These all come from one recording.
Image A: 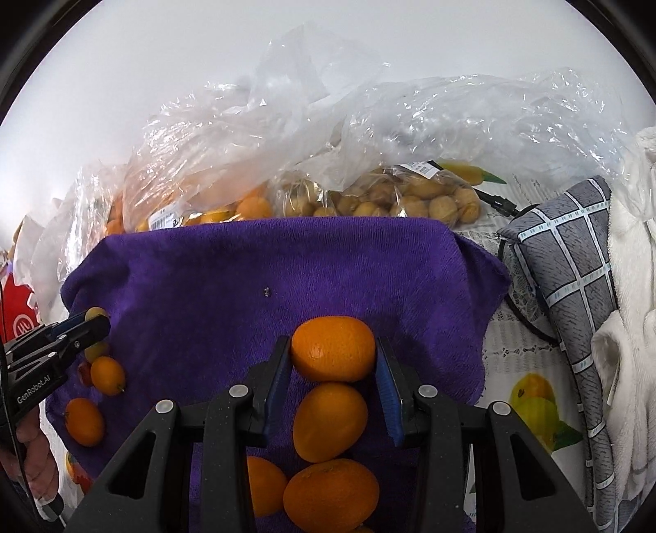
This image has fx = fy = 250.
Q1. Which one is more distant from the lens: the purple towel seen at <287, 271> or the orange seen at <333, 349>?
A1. purple towel

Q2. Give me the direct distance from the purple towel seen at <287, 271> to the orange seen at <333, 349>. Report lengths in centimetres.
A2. 8.0

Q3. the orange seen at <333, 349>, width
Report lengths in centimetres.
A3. 3.6

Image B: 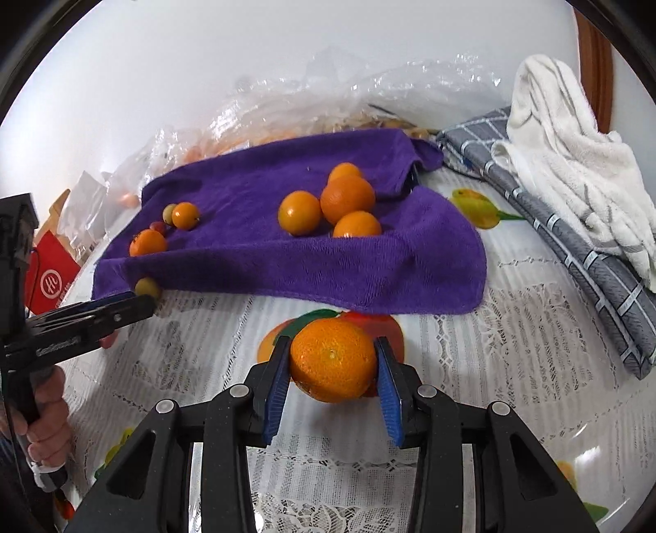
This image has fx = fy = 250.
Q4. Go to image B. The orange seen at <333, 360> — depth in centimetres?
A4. 9.7

